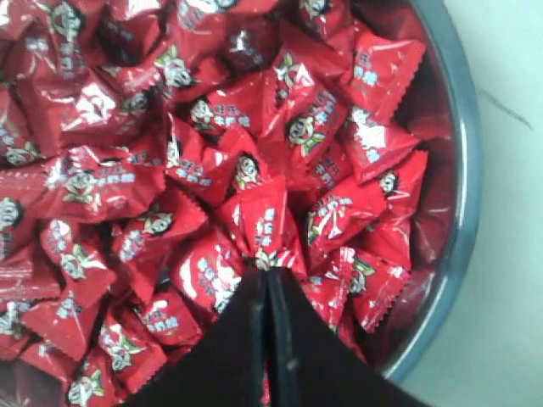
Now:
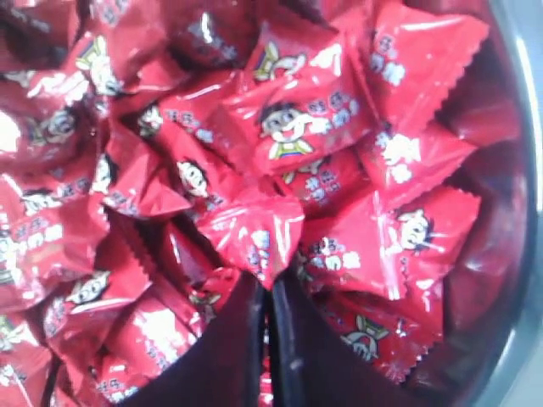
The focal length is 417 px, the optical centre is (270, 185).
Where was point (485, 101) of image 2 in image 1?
[428, 96]
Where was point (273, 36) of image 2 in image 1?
[289, 49]
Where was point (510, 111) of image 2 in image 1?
[442, 100]
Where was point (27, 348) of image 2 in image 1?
[96, 273]
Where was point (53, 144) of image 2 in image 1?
[133, 116]
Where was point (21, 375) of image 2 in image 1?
[78, 308]
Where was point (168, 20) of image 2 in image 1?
[228, 33]
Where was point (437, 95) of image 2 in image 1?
[398, 92]
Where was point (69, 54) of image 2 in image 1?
[148, 56]
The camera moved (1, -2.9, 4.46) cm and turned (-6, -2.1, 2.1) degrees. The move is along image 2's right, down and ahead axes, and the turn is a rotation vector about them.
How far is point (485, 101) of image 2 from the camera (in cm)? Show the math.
Same point in image 1: (428, 96)
Lens distortion: small
With the camera's turn undone = (428, 96) rotated by (6, 2.1, -2.1) degrees = (446, 41)
Parallax in y = 41 - 101 = -60 px
Pixels from centre = 41 - 185 = -144 px
Depth = (focal length · move down - pixels from centre · move ahead) / parallax = (417 · (-2.9) - (-144) · 4.46) / (-60) = (-1209.3 - (-642.24)) / (-60) = -567.06 / (-60) = 9.5 cm
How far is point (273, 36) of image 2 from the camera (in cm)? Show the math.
Same point in image 1: (289, 49)
Lens distortion: small
With the camera's turn undone = (289, 49) rotated by (6, 2.1, -2.1) degrees = (299, -3)
Parallax in y = -3 - 36 = -39 px
Pixels from centre = -3 - 185 = -188 px
Depth = (focal length · move down - pixels from centre · move ahead) / parallax = (417 · (-2.9) - (-188) · 4.46) / (-39) = (-1209.3 - (-838.48)) / (-39) = -370.82 / (-39) = 9.5 cm
